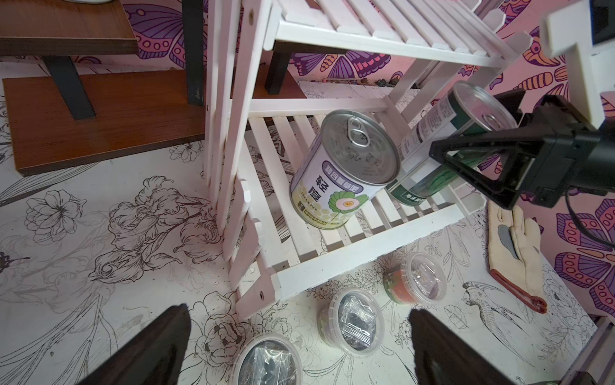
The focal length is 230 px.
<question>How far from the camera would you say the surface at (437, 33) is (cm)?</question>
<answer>The depth is 20.1 cm.</answer>
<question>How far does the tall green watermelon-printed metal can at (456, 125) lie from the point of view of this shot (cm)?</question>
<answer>Estimated at 21.8 cm.</answer>
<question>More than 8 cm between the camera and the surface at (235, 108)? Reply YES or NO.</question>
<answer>YES</answer>
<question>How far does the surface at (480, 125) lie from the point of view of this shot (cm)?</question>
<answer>Approximately 20.6 cm.</answer>
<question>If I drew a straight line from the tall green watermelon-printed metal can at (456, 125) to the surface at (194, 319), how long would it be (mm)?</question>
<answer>I get 337 mm.</answer>
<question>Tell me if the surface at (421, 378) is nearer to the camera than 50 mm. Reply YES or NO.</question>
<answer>NO</answer>
